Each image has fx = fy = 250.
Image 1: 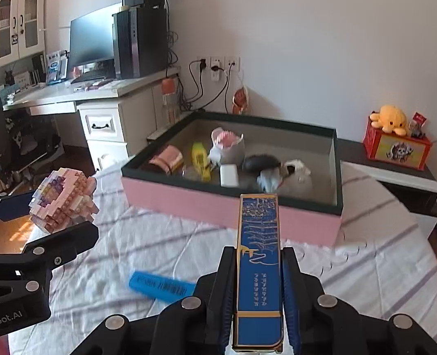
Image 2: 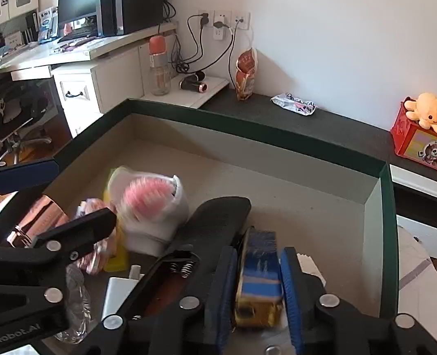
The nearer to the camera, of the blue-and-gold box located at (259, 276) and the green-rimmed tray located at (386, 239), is the blue-and-gold box.
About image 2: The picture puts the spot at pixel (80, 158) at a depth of 8.9 in.
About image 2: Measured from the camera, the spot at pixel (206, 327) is 2.6 in away.
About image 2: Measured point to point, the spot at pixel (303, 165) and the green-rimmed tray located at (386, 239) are 4.2 in apart.
